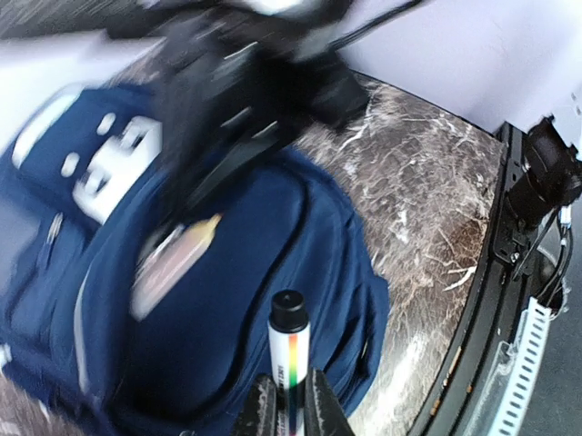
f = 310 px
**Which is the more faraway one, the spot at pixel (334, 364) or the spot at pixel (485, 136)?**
The spot at pixel (485, 136) is the farther one.

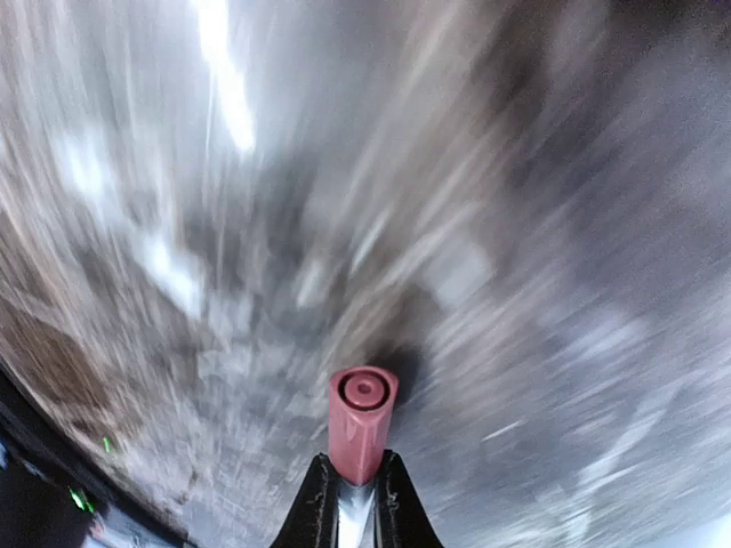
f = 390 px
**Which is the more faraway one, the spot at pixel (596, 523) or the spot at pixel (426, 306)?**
The spot at pixel (596, 523) is the farther one.

